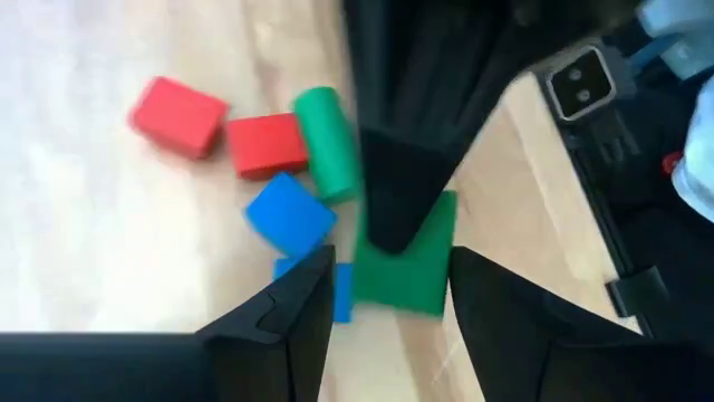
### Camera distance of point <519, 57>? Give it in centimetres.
Point <519, 57> lies at roughly 7.5 cm from the camera.

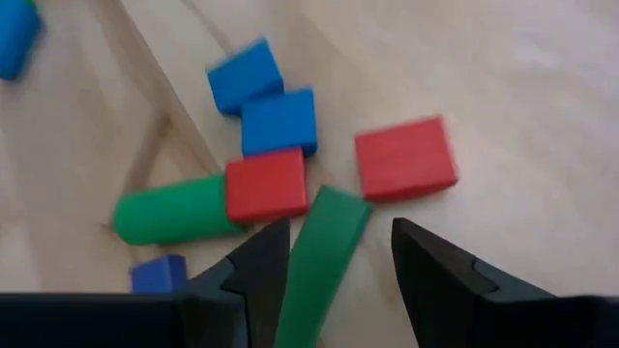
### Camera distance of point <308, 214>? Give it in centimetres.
Point <308, 214> lies at roughly 14.1 cm from the camera.

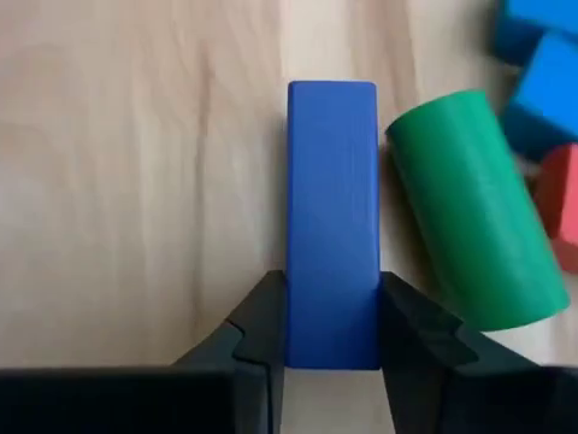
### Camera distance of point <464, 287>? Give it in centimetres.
Point <464, 287> lies at roughly 9.9 cm from the camera.

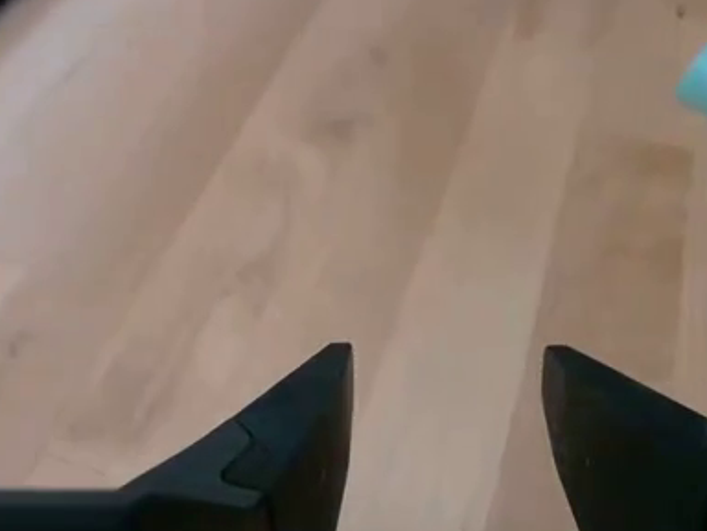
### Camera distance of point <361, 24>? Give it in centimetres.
Point <361, 24> lies at roughly 29.9 cm from the camera.

